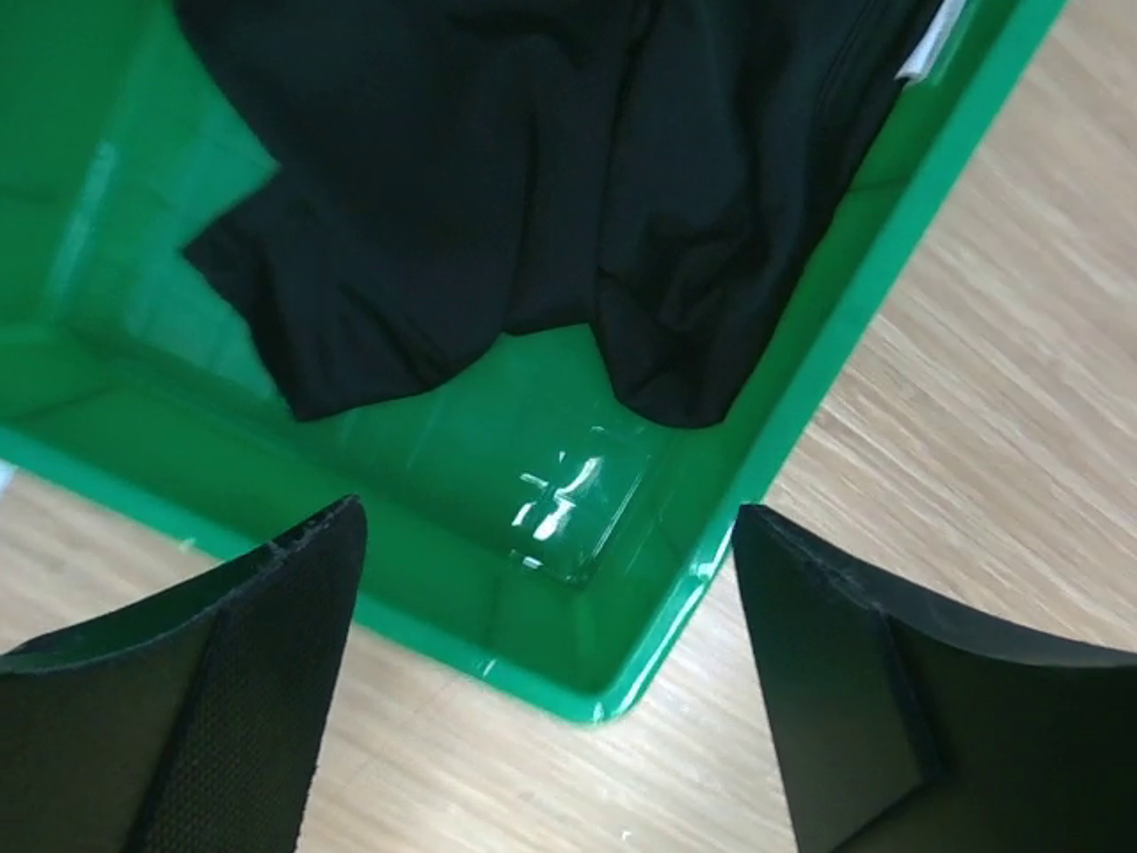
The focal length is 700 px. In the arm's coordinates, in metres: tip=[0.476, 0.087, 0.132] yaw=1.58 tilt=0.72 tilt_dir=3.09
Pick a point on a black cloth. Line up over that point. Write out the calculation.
Black cloth: pixel (629, 167)
Going straight down, the gripper lands at: (543, 434)
Error right in the image ≈ 0.026 m
Error up in the image ≈ 0.087 m
Image right, in the arm's axes = (cos(yaw), sin(yaw)) = (cos(1.58), sin(1.58)) = (-0.009, 1.000)
Image up, in the arm's axes = (-sin(yaw), cos(yaw)) = (-1.000, -0.009)
Move = error right * image right + error up * image up = 0.026 * (-0.009, 1.000) + 0.087 * (-1.000, -0.009) = (-0.087, 0.025) m
New position = tip + move = (0.476, 0.087) + (-0.087, 0.025) = (0.389, 0.112) m
Length of the move = sqrt((-0.087)^2 + 0.025^2) = 0.091 m
Lined up already (within 0.02 m)? 0.091 >= 0.02, so no
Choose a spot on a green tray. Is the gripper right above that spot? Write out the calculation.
Green tray: pixel (551, 528)
Going straight down, the gripper lands at: (543, 434)
Error right in the image ≈ 0.003 m
Error up in the image ≈ -0.037 m
Image right, in the arm's axes = (cos(yaw), sin(yaw)) = (cos(1.58), sin(1.58)) = (-0.009, 1.000)
Image up, in the arm's axes = (-sin(yaw), cos(yaw)) = (-1.000, -0.009)
Move = error right * image right + error up * image up = 0.003 * (-0.009, 1.000) + (-0.037) * (-1.000, -0.009) = (0.037, 0.003) m
New position = tip + move = (0.476, 0.087) + (0.037, 0.003) = (0.513, 0.090) m
Length of the move = sqrt(0.037^2 + 0.003^2) = 0.037 m
Lined up (within 0.02 m)? 0.037 >= 0.02, so no
